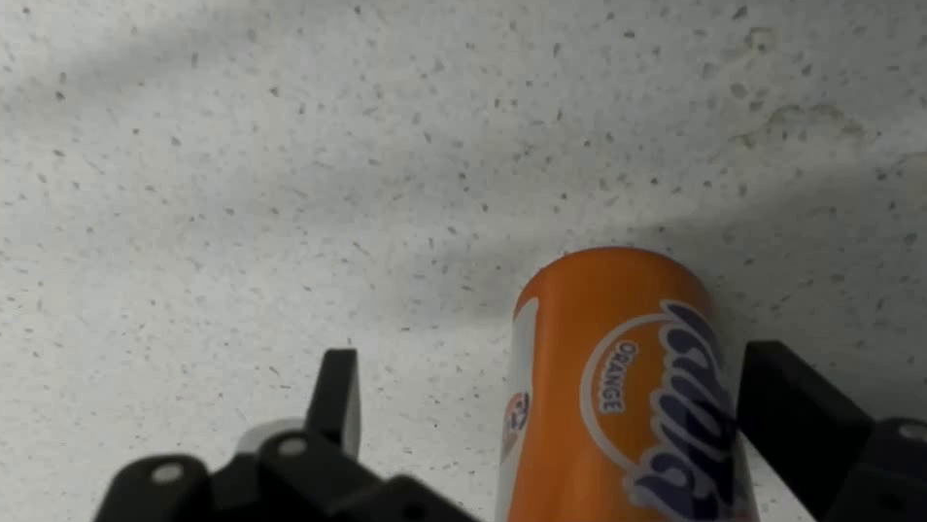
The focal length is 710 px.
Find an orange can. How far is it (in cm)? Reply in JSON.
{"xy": [618, 448], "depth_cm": 14.0}
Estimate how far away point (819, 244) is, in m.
0.173
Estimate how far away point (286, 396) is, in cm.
24.8
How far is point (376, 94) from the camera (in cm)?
16.9
